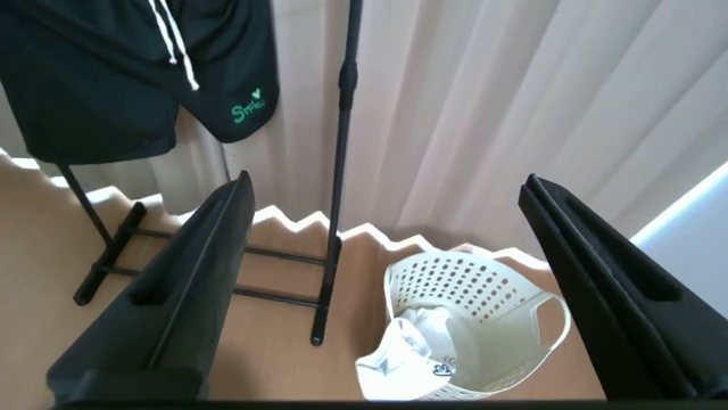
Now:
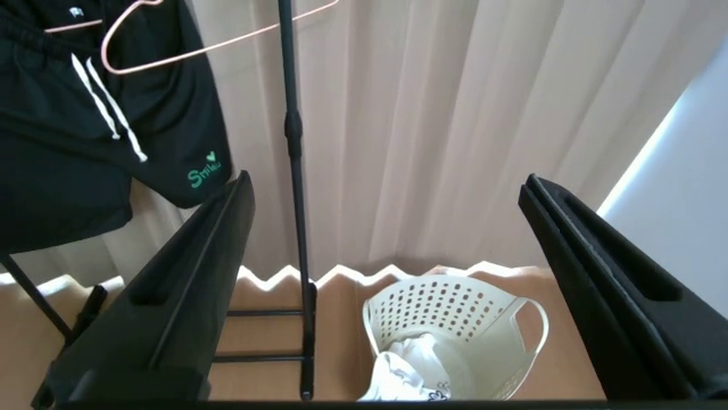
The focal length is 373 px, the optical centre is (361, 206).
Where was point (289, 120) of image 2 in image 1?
[345, 71]
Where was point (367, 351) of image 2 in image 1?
[382, 311]
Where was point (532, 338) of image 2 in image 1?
[550, 334]
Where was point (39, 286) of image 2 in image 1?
[88, 193]
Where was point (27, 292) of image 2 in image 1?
[78, 197]
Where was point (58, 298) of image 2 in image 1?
[104, 207]
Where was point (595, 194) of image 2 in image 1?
[652, 200]
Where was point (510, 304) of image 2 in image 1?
[534, 296]
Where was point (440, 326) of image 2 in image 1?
[457, 302]
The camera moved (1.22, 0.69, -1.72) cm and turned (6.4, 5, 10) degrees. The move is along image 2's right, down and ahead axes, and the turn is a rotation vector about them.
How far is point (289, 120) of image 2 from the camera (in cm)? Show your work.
Same point in image 1: (345, 71)
Lens distortion: small
Without the rotation = (345, 71) rotated by (-6.4, -5, -10) degrees = (294, 123)
Disparity in x = 294 − 289 = 5 px, too small to triangulate
Depth ≈ 68.1 cm
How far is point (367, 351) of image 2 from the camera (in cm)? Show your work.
Same point in image 1: (382, 311)
Lens distortion: small
Without the rotation = (382, 311) rotated by (-6.4, -5, -10) degrees = (372, 354)
Disparity in x = 372 − 367 = 5 px, too small to triangulate
Depth ≈ 126.5 cm
